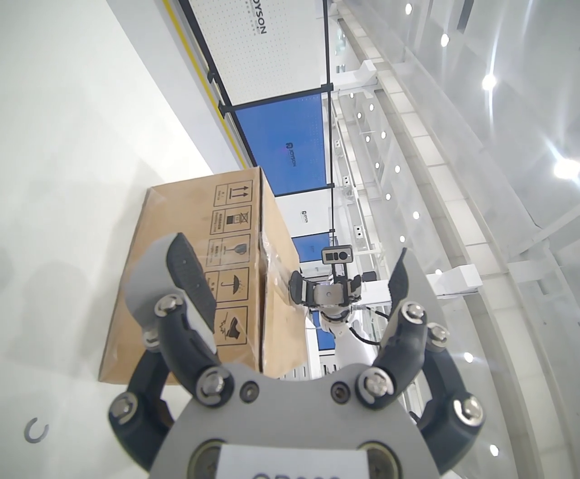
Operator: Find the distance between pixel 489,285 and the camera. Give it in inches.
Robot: About 157.8 in
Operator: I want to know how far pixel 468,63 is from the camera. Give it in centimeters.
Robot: About 385.6 cm
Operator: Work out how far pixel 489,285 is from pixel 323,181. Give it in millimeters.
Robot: About 3836 mm
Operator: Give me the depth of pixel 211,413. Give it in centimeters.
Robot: About 5.5 cm
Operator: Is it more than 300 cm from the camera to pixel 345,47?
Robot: Yes
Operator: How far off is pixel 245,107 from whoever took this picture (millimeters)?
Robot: About 2282 mm
